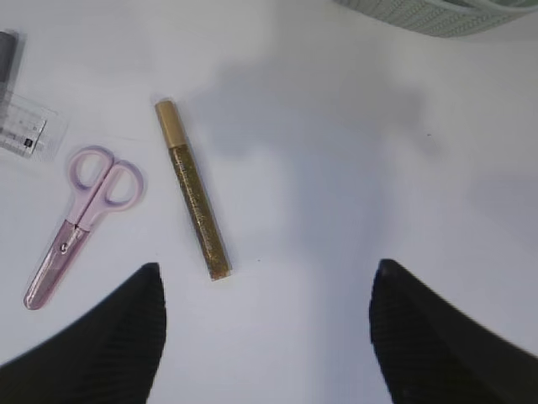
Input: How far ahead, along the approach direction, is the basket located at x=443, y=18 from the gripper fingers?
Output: 15.5 cm.
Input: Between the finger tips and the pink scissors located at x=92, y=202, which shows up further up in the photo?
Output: The pink scissors located at x=92, y=202.
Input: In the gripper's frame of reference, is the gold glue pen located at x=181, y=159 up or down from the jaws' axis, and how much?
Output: Down by 2.8 cm.
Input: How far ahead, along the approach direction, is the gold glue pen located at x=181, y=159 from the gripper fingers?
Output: 16.8 cm.
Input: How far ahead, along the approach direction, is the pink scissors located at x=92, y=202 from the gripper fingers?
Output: 16.5 cm.
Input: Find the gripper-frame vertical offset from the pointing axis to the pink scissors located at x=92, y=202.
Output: Down by 5.8 cm.
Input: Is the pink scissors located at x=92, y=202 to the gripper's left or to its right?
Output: Left.
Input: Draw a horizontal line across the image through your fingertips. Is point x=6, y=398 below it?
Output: Yes.
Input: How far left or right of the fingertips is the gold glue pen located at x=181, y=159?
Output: Left by 5.5 cm.
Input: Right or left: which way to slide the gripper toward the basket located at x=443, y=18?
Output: Right.
